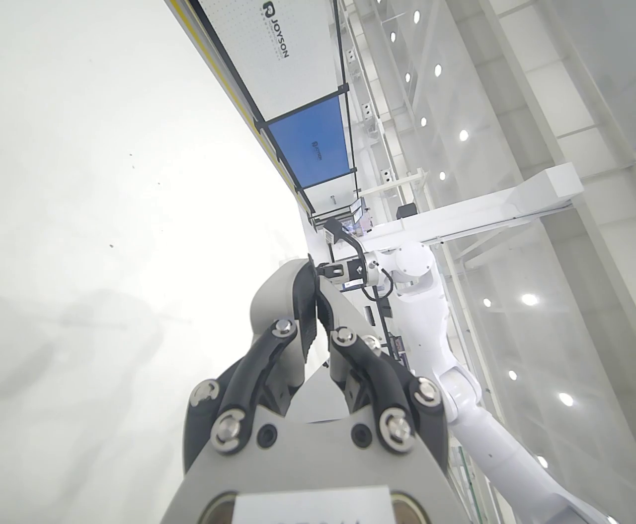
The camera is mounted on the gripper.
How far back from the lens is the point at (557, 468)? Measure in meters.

Estimated at 3.17 m.

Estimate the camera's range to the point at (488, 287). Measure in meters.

Depth: 4.05 m.

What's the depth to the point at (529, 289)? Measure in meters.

About 3.25 m.

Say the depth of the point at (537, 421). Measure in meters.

It's 3.49 m away.

